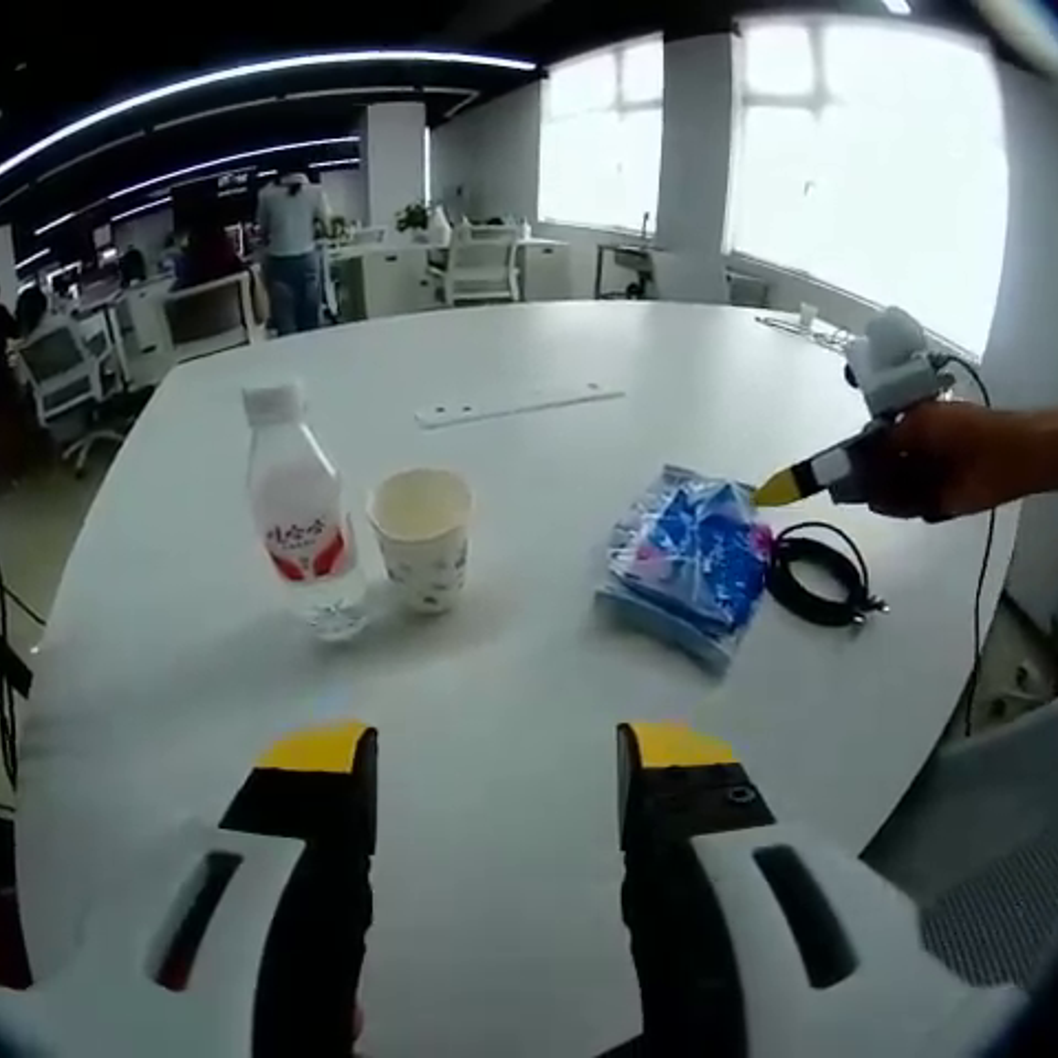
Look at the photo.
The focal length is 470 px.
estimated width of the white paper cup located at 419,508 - 5.3 cm
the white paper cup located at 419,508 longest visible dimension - 9.4 cm
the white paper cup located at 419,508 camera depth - 31.4 cm
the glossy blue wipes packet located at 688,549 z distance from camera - 31.8 cm
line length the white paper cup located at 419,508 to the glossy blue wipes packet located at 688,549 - 19.3 cm
